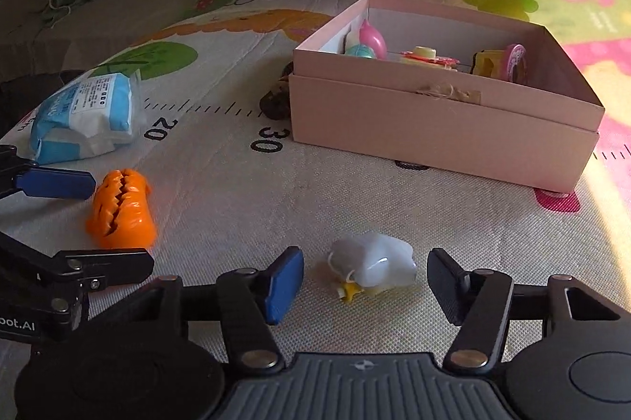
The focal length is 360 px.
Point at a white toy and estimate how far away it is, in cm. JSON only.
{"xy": [373, 262], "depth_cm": 14.1}
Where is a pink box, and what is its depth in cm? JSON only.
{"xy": [535, 133], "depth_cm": 19.6}
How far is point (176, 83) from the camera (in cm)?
32.2
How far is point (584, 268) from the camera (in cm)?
16.8
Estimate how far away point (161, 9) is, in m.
0.864
